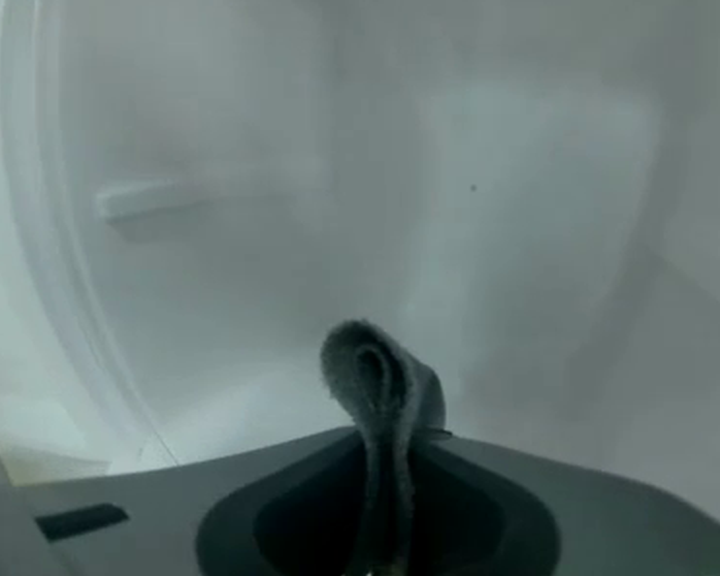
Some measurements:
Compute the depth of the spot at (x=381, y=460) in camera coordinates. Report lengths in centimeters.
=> It's roughly 8.7 cm from the lens.
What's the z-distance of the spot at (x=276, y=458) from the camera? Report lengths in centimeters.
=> It's roughly 7.3 cm from the lens.
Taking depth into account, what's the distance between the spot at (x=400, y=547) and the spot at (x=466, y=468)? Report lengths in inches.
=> Around 2.0 in.
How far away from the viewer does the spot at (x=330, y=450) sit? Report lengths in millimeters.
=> It's about 79 mm away.
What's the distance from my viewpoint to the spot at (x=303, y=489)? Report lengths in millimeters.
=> The camera is 64 mm from the spot at (x=303, y=489).
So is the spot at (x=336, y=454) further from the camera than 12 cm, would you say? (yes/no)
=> no
